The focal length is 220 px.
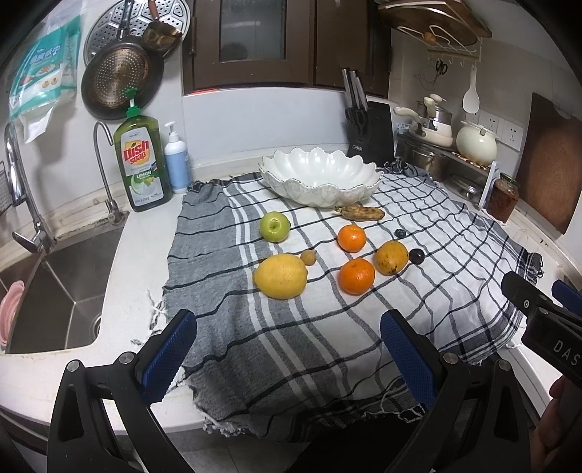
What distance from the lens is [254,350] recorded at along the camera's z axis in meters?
0.218

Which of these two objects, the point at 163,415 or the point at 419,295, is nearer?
the point at 163,415

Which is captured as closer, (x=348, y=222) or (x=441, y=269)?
(x=441, y=269)

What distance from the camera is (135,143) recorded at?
359mm

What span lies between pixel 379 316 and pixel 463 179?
0.689 m

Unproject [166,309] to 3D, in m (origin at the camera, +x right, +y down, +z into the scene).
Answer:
(-0.155, 0.080, 0.248)

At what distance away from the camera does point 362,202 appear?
19.08 inches

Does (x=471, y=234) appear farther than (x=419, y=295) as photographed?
Yes

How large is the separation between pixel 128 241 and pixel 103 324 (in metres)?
0.199

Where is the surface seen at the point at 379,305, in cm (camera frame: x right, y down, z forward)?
(11.8, 7.4, 26.5)

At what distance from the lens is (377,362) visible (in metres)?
0.206

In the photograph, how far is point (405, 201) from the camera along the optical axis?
0.500 metres

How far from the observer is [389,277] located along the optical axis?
0.303 meters

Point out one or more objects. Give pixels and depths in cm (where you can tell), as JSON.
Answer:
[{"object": "white scalloped bowl", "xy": [320, 175], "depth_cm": 57.8}, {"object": "sink", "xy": [62, 284]}, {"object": "green apple", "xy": [275, 226], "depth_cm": 34.4}, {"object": "dark plum", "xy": [417, 255], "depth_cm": 31.8}, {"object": "knife block", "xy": [371, 135], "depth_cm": 58.7}, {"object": "small dark berry", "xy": [400, 234], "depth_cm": 37.5}]

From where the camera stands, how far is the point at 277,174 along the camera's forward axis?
1.786 feet

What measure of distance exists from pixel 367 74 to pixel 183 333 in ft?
3.121

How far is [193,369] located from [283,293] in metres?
0.133

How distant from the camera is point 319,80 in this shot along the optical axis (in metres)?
0.591
